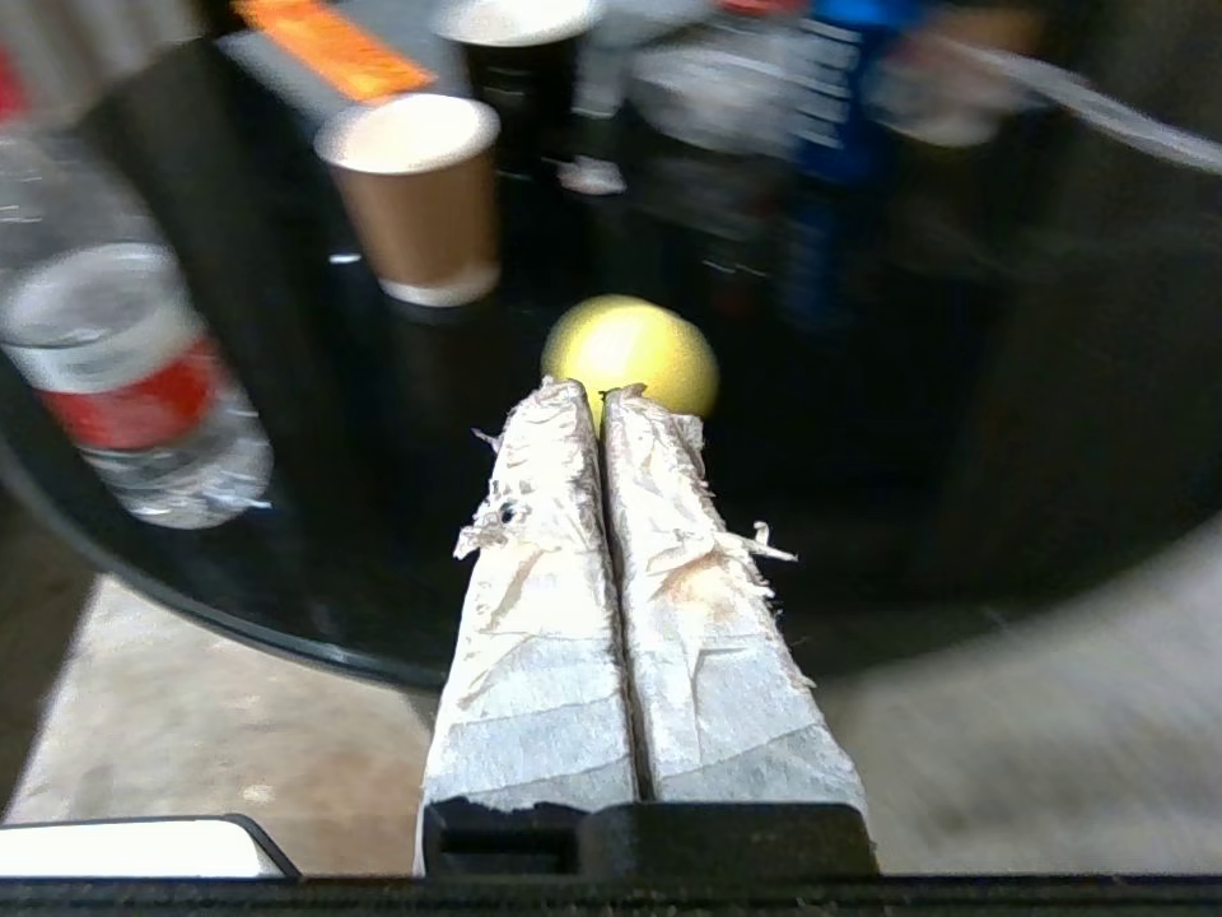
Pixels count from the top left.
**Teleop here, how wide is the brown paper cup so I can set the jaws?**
8.1 centimeters.

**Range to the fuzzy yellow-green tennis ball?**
35.0 centimeters.

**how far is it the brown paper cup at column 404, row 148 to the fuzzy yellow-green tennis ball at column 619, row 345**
17.0 centimeters.

